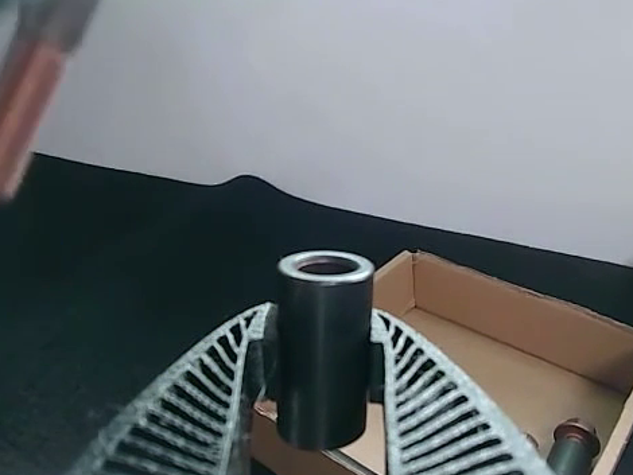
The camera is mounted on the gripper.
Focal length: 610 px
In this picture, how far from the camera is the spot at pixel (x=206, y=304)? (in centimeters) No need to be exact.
41 centimeters.
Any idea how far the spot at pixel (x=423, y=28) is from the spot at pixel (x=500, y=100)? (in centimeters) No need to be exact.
7 centimeters.
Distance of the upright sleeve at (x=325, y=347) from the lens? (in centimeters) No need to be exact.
12 centimeters.
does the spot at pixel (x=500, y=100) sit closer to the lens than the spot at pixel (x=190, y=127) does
Yes.
